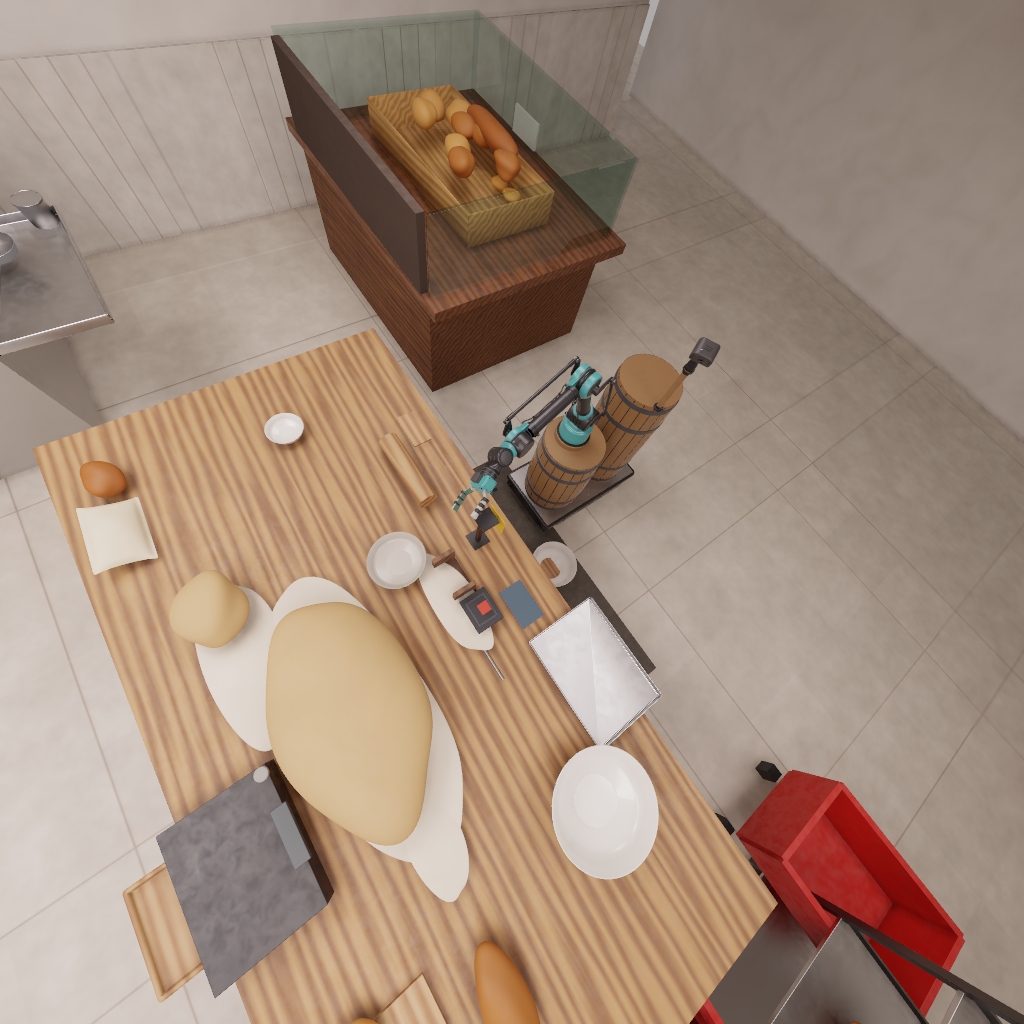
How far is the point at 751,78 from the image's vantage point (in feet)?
14.135

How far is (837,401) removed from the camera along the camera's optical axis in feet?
12.403

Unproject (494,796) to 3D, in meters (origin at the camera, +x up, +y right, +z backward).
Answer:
(-1.013, -0.062, -1.435)

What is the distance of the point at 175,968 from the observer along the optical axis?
1.123 metres

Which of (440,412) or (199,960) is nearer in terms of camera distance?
(199,960)

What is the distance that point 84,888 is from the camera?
182.3 centimetres

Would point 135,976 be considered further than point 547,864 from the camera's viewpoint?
Yes

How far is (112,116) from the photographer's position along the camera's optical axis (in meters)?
2.630

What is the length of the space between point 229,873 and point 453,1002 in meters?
0.780

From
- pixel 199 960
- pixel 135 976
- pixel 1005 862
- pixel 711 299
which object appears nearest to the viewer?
pixel 199 960

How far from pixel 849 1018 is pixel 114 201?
620.3 centimetres

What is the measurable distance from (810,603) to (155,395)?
4.847m

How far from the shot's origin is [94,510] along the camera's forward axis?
1.524m

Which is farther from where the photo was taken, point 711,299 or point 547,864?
point 711,299

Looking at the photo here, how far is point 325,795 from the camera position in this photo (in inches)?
48.14

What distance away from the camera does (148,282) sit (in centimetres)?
310.1

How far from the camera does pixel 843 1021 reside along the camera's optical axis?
5.285 ft

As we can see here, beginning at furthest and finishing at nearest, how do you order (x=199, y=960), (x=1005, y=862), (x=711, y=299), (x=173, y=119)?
(x=711, y=299)
(x=173, y=119)
(x=1005, y=862)
(x=199, y=960)

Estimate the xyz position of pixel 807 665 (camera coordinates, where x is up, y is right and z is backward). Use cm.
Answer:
(-104.8, 201.8, -275.3)

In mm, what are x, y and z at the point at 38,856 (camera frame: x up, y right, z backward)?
(-1572, -2160, -1839)

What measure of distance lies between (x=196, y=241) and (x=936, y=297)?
681.7cm

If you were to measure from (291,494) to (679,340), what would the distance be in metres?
3.571

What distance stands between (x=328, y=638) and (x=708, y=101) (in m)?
6.858
